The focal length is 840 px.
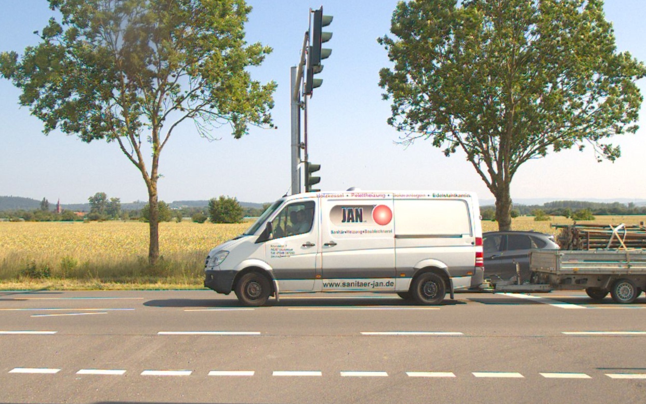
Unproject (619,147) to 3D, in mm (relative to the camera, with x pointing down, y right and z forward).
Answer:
(-2051, 11811, 33990)

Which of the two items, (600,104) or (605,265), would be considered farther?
(600,104)

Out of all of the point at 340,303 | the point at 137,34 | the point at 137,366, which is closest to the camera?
the point at 137,366

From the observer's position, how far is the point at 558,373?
887 centimetres

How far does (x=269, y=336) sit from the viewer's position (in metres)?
11.9

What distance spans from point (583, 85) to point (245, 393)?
30.5 m

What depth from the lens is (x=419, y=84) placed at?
38088mm

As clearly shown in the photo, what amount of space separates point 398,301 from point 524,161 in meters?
16.8

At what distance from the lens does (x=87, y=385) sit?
7.98 meters

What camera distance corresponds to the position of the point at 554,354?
10.2 meters

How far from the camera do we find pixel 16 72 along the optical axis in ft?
98.1

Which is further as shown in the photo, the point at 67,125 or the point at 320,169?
the point at 67,125

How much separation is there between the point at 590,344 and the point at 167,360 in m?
5.58

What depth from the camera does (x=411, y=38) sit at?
32.5m

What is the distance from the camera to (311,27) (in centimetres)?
1863

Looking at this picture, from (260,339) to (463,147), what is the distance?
24744 mm

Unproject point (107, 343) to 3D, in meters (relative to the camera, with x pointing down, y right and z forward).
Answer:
(1.76, -2.82, 10.84)

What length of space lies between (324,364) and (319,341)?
1.97 meters

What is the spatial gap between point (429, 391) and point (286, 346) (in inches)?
130

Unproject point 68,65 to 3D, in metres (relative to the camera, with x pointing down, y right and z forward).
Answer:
(-5.13, -10.02, 32.82)

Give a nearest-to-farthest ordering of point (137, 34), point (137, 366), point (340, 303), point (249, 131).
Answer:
point (137, 366) → point (340, 303) → point (137, 34) → point (249, 131)

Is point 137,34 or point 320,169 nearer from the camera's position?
point 320,169

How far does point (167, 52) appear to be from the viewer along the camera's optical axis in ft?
98.9
